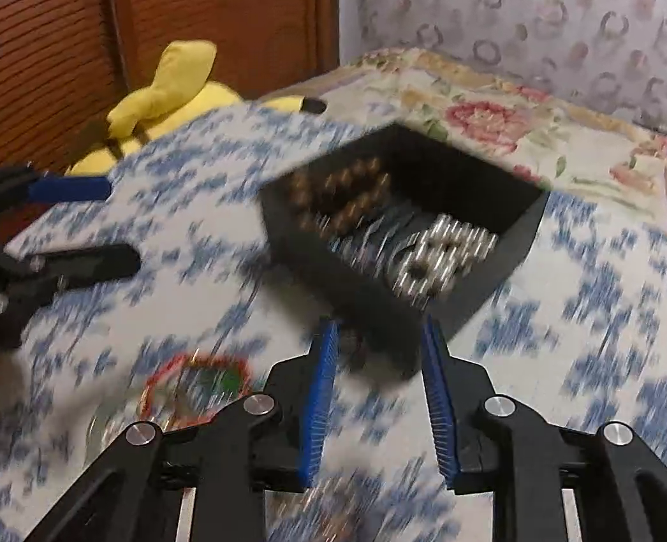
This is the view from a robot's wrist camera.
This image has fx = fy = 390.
Comparing how far the surface at x=380, y=77 and the surface at x=544, y=374 are from the camera, the nearer is the surface at x=544, y=374.
As the crow flies, the surface at x=663, y=245 to the surface at x=625, y=382 is 15.1 cm.
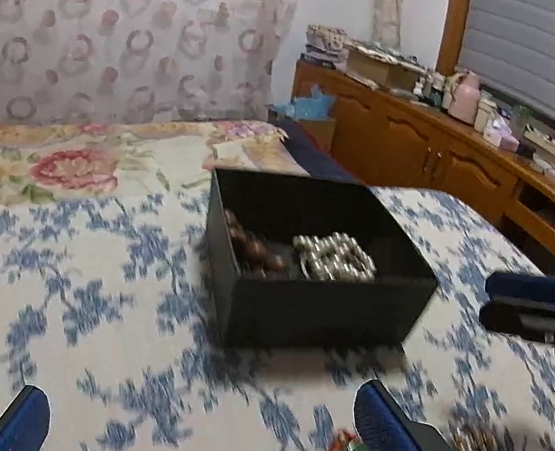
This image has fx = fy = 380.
Comparing how far the surface at x=18, y=120 and the surface at x=126, y=103 are from the camera, the nearer is the surface at x=18, y=120.
As the crow flies, the surface at x=440, y=167 to the surface at x=126, y=103 is 160.2 cm.
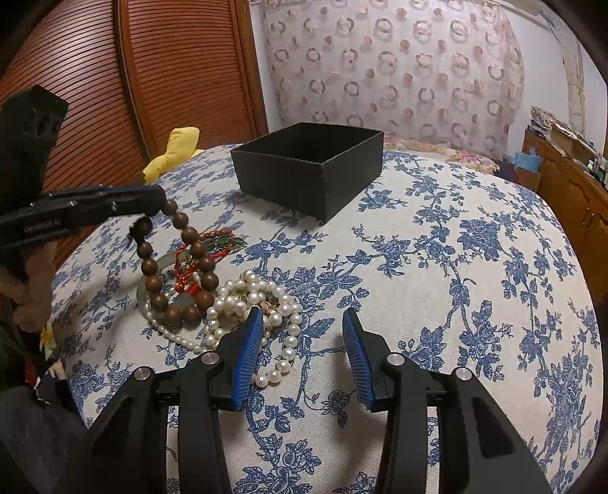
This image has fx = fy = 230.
Comparing how far the surface at x=378, y=400 and the surface at x=395, y=271 are from the camera, the nearer is the surface at x=378, y=400.
As the crow flies, the surface at x=213, y=390 to the surface at x=395, y=271 is 14.2 cm.
